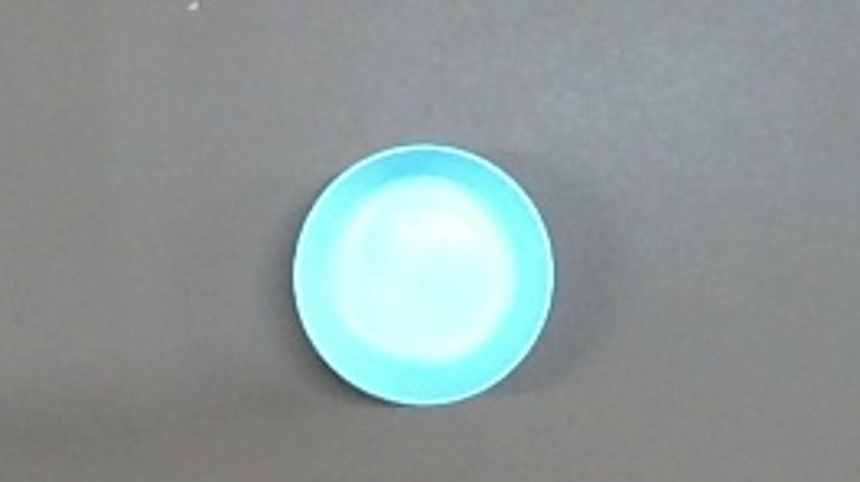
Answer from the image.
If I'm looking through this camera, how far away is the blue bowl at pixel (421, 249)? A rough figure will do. About 62 centimetres from the camera.
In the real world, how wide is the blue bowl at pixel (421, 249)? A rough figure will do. 12 centimetres wide.
